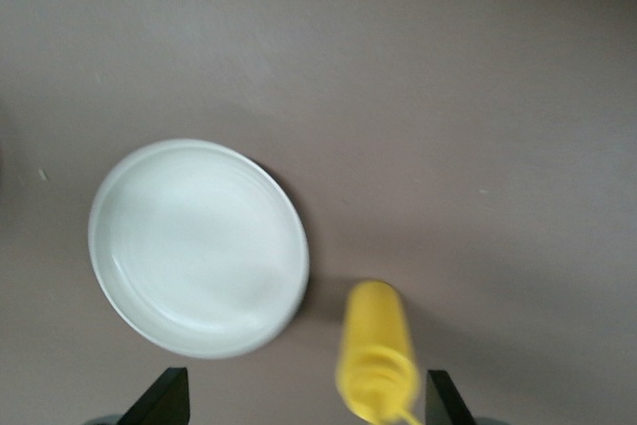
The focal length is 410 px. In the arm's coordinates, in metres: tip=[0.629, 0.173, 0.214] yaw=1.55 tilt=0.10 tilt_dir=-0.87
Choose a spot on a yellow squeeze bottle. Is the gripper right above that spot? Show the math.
Yellow squeeze bottle: pixel (378, 376)
Going straight down, the gripper lands at: (341, 252)
Error right in the picture ≈ 0.030 m
Error up in the picture ≈ -0.041 m
Picture right, in the arm's axes = (cos(yaw), sin(yaw)) = (cos(1.55), sin(1.55)) = (0.021, 1.000)
Picture up, in the arm's axes = (-sin(yaw), cos(yaw)) = (-1.000, 0.021)
Move = error right × picture right + error up × picture up = 0.030 × (0.021, 1.000) + (-0.041) × (-1.000, 0.021) = (0.042, 0.029) m
Target = tip + move = (0.629, 0.173) + (0.042, 0.029) = (0.671, 0.202) m
Distance to move = √(0.042² + 0.029²) = 0.051 m
Lined up (within 0.02 m)? 0.051 ≥ 0.02, so no
